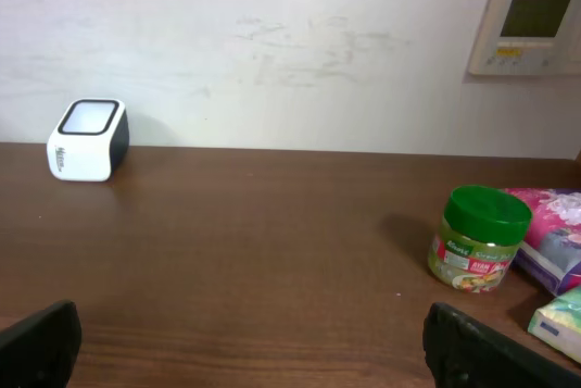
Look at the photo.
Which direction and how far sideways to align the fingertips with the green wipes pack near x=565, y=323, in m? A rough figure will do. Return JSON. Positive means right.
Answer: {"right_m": 0.24}
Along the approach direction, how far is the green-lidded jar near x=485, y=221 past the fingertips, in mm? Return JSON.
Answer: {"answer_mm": 187}
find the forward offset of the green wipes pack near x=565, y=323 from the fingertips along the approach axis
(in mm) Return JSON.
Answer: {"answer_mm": 134}
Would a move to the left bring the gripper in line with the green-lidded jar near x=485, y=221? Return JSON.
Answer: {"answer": false}
